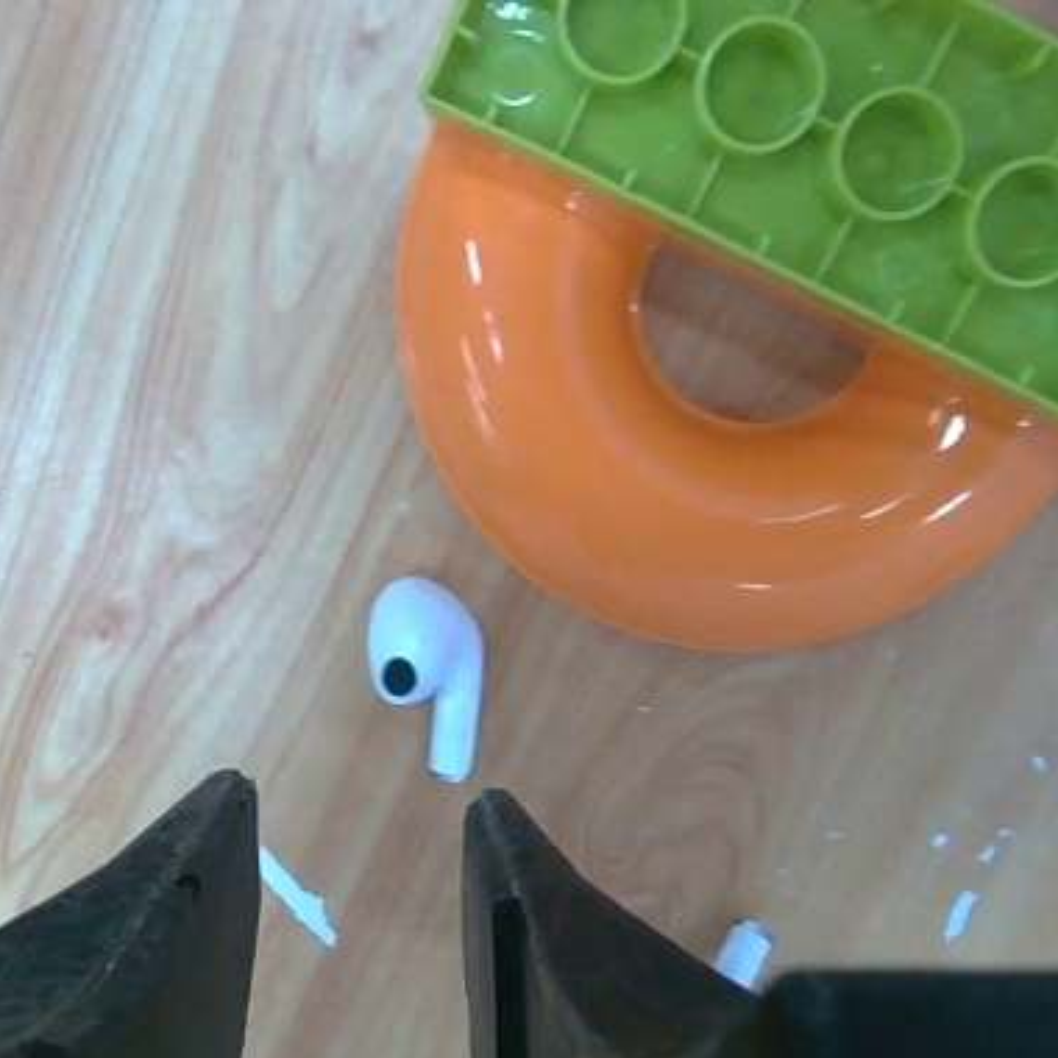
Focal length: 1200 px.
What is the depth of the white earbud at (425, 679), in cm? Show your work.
True size ≈ 1.6 cm
Endpoints: (371, 679), (483, 679)
Apparent size = 483 − 371 = 112 px
Distance = focal length × true size ÷ apparent size = 1200 × 1.6 ÷ 112 = 17.1 cm
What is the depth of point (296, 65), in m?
0.15
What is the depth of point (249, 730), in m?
0.18
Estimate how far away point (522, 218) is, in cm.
14.1
